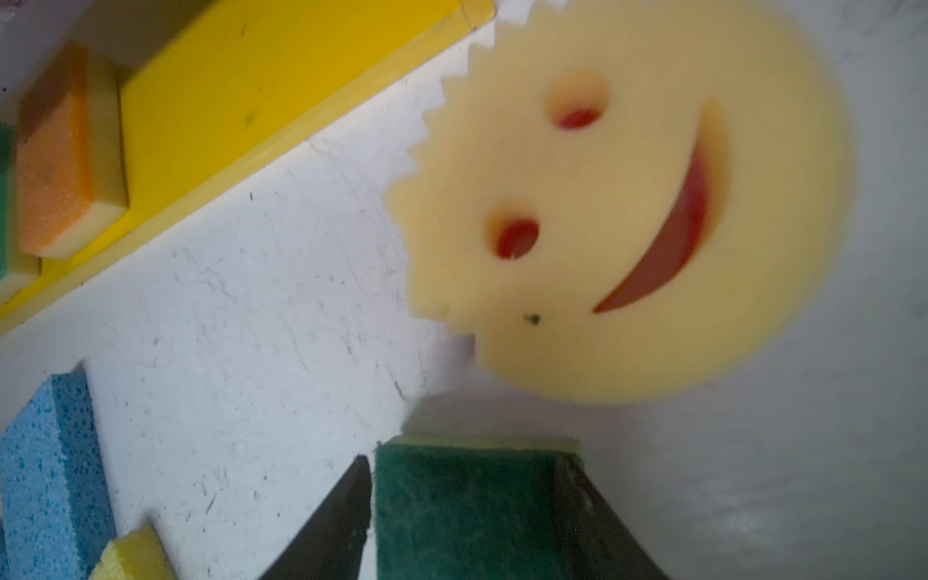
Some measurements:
> Is the yellow sponge at (133, 558) right or left of the gripper's fingertips from this viewpoint?
Left.
> For a robot that picked up the yellow sponge at (133, 558), which way would it carry it to reach the green sponge at (462, 496), left or right in the frame?
Right.
> Answer farther or closer: relative to the camera, which way must the yellow sponge at (133, 558) move to reach the green sponge at (462, 496)?
Closer.
